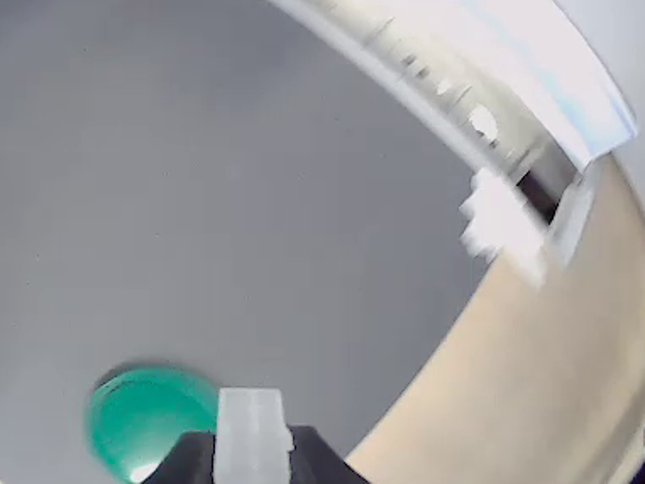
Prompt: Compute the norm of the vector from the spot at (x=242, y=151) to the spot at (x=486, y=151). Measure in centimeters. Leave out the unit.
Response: 16.6

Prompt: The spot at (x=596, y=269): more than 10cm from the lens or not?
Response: Yes

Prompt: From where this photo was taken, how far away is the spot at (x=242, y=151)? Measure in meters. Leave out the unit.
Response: 0.254

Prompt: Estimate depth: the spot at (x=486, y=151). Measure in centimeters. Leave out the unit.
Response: 30.5

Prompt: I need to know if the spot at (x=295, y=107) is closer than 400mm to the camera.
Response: Yes

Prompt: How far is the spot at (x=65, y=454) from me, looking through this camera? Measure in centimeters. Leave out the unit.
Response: 21.5

